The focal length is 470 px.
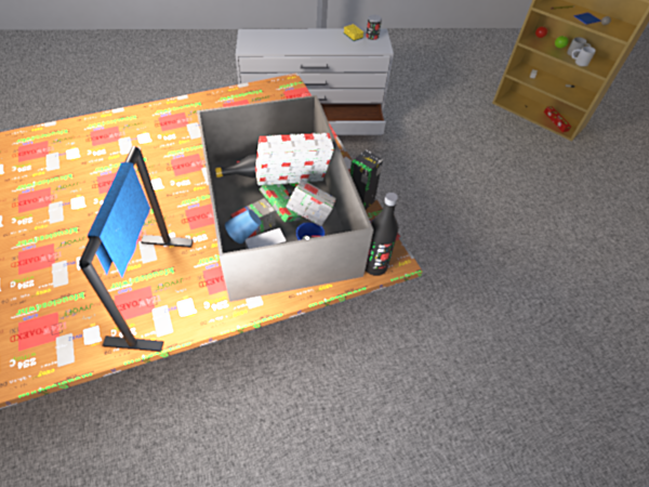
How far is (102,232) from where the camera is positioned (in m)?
0.975

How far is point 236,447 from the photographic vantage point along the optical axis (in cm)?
177.9

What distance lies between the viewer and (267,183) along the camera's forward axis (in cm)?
149.5

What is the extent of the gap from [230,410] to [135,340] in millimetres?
778

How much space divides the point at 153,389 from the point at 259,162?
1.085 meters

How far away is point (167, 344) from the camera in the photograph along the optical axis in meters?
1.241

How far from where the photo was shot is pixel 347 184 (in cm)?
137.2

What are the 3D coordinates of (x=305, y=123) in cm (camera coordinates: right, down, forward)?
(-6.9, -42.1, 165.9)

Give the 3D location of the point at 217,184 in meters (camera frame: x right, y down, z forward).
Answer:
(-0.369, -0.204, 1.610)

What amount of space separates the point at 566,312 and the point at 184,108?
1.911 meters

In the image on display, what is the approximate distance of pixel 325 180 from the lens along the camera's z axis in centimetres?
164.8

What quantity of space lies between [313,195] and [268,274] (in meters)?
0.276

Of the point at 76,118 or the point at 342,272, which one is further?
the point at 76,118

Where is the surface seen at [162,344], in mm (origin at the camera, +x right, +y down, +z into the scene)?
(-431, 269, 1230)

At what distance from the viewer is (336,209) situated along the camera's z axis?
155.4 centimetres

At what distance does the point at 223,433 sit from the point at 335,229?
93.8 centimetres

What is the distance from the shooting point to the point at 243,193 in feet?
5.219

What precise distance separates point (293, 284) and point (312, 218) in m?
0.209

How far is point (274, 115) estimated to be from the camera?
5.231 ft
